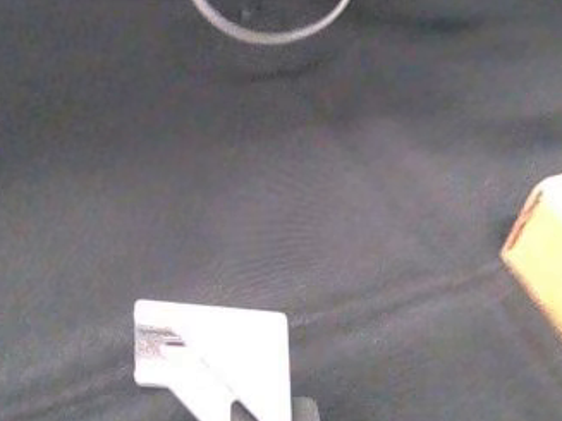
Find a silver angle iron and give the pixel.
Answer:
[220,361]

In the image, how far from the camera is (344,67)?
1.088 feet

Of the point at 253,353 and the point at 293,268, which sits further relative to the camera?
the point at 293,268

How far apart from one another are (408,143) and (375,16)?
9.6cm

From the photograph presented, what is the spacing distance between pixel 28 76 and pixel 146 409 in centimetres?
17.0

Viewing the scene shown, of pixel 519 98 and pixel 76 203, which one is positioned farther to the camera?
pixel 519 98

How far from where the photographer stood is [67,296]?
9.09 inches

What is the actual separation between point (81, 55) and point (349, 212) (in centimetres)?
14.8

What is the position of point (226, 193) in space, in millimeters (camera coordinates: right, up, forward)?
(-22, 7, 270)

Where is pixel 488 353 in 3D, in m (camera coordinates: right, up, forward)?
(0.070, -0.048, 0.240)

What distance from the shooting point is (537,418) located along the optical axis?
22.6cm

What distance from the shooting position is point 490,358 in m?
0.238

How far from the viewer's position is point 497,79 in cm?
34.1

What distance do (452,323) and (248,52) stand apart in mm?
164

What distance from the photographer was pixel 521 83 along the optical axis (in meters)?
0.342

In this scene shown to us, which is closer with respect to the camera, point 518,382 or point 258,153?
point 518,382

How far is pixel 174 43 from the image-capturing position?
0.328 m

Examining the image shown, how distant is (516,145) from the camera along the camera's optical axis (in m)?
0.311
